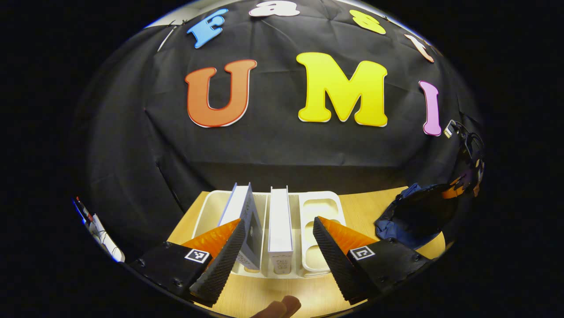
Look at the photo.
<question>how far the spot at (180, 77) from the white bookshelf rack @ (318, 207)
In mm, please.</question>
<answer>~682 millimetres.</answer>
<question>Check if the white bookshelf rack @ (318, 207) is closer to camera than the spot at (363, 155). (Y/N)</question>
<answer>Y.</answer>
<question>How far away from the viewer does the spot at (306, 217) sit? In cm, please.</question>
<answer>~24.9 centimetres.</answer>
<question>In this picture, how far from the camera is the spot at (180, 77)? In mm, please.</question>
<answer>~344 millimetres.</answer>
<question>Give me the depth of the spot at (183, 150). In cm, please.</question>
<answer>~46.6 centimetres.</answer>
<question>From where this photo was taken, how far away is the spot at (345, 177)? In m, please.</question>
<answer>~0.483 metres.</answer>
